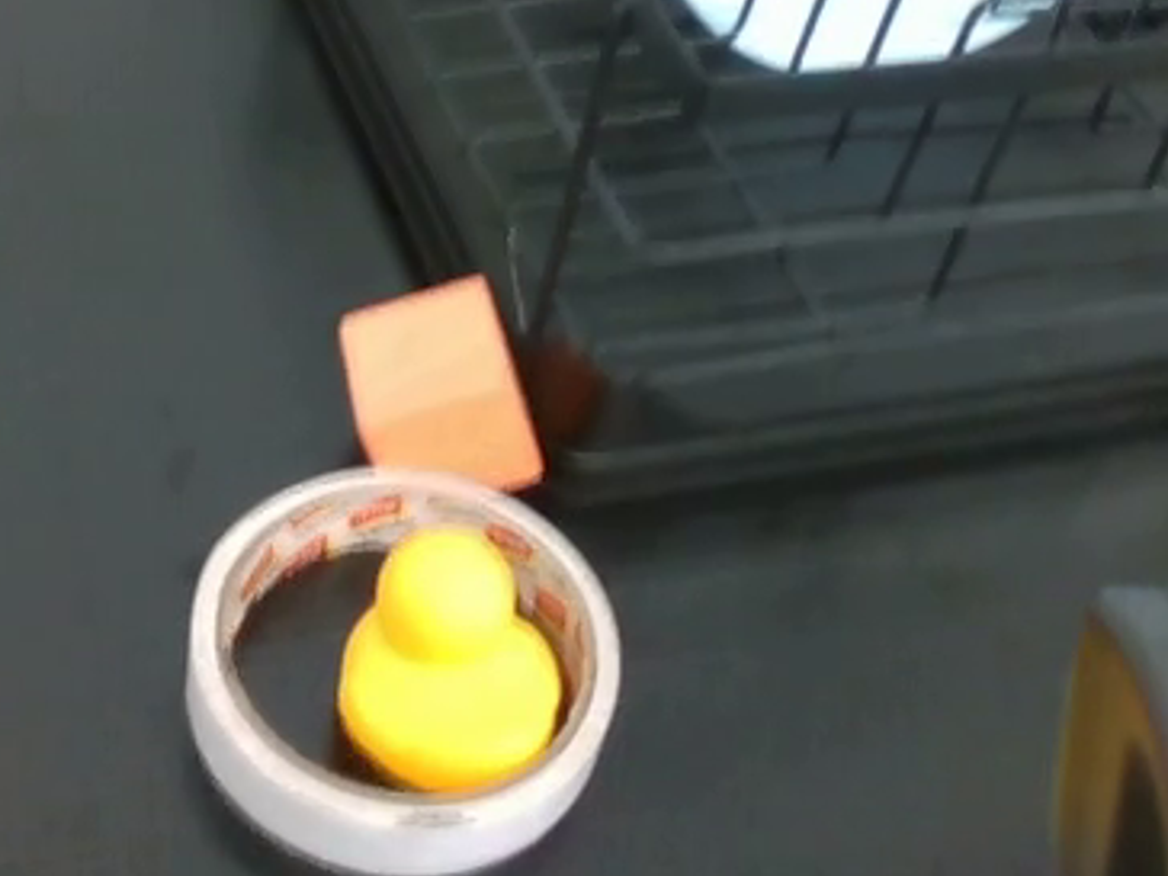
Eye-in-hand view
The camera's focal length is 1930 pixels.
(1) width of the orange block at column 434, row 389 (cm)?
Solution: 4.1cm
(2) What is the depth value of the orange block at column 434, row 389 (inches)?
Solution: 18.6in
